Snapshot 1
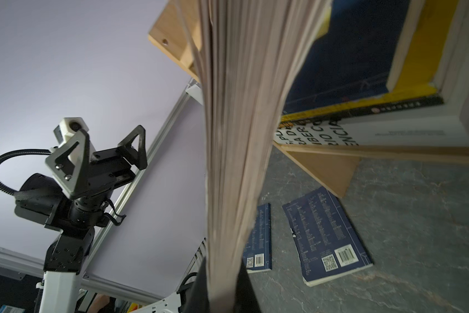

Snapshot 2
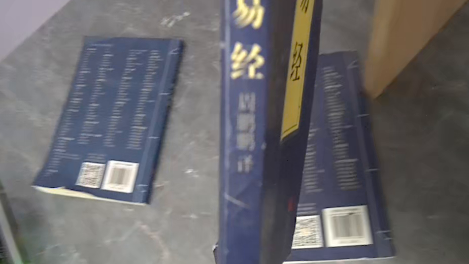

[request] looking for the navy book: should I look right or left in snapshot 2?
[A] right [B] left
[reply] [B]
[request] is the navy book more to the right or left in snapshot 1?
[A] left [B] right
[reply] [B]
